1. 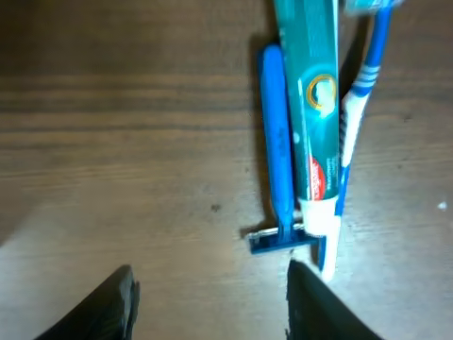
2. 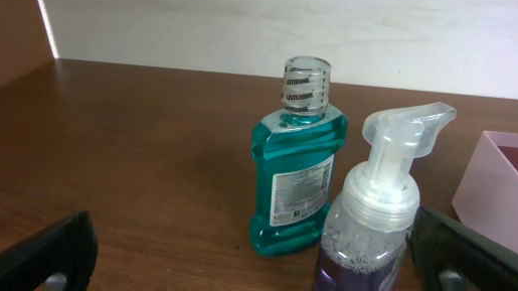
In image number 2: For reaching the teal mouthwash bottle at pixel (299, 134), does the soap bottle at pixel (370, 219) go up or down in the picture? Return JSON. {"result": "up"}
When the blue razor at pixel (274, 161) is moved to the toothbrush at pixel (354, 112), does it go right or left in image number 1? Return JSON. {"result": "right"}
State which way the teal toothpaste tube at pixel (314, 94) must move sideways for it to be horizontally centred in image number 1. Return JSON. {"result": "left"}
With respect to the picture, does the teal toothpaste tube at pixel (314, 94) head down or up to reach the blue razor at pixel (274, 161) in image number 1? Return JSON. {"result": "down"}
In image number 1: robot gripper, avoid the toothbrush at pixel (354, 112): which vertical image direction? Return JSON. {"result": "down"}
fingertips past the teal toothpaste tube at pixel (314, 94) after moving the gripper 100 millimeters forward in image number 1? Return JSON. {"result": true}
